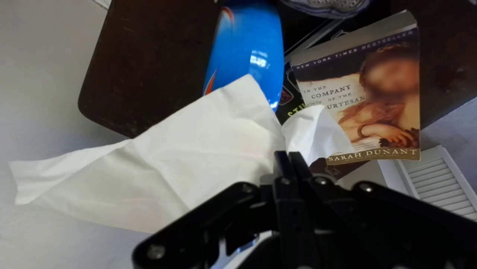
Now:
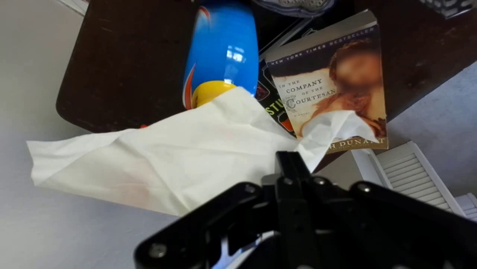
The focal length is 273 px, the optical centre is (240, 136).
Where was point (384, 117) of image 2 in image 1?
[417, 127]
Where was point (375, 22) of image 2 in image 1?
[415, 25]
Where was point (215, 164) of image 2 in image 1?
hidden
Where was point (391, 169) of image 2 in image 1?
[415, 175]
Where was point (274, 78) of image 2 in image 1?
[299, 83]
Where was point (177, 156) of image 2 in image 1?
[193, 173]
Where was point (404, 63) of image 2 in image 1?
[443, 68]
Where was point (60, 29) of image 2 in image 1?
[86, 24]
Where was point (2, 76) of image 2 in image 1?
[30, 71]
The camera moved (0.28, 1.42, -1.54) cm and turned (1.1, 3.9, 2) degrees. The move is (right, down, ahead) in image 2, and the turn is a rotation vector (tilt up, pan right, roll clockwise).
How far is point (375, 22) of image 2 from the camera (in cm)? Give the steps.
Same point in image 1: (415, 25)
Lens distortion: small
Without the rotation = (415, 25) rotated by (-1.1, -3.9, -2) degrees = (385, 30)
Shift in x = 385 − 375 = 10 px
Pixels from centre = 385 − 240 = 145 px
Depth = (focal length × move right − pixels from centre × move ahead) ÷ shift = (273 × 0.28 − 145 × (-1.54)) ÷ 10 = (76.44 − (-223.3)) ÷ 10 = 299.74 ÷ 10 = 30.0 cm
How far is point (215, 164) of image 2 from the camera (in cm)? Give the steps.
Same point in image 1: hidden, so can't triangulate
Estimated depth ≈ 18.4 cm
